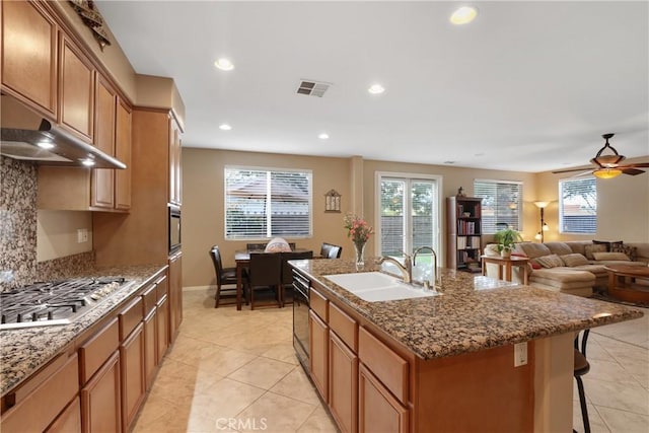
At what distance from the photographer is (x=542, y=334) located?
110 cm

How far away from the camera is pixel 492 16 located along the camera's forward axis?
1.94 metres

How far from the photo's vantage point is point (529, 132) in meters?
4.46

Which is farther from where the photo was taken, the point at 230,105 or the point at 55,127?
the point at 230,105

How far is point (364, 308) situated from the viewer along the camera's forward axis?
54.3 inches

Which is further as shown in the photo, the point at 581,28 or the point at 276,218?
the point at 276,218

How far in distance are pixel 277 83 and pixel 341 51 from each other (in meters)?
0.82

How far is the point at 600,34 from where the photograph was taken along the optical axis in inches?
84.0

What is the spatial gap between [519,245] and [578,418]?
4168 millimetres

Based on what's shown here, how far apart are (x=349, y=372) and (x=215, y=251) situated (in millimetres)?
3204

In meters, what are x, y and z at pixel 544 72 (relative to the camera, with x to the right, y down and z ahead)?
(1.98, -1.30, 2.67)

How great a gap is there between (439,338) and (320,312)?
113cm

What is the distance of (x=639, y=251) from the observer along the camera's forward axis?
5.70m

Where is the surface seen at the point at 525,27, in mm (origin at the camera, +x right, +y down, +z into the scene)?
(1397, -1309, 2053)

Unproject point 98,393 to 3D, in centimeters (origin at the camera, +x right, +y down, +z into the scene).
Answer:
(-105, 82, 137)

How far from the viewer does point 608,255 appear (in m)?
5.68

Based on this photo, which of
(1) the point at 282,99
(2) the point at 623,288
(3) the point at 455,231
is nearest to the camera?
(1) the point at 282,99

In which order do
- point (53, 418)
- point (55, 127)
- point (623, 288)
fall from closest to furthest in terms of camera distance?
point (53, 418)
point (55, 127)
point (623, 288)

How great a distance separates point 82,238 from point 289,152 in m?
3.86

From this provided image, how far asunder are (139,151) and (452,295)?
2821mm

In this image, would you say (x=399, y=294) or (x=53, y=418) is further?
(x=399, y=294)

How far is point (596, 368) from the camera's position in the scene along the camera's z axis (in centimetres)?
263

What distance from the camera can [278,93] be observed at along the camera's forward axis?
3137 millimetres
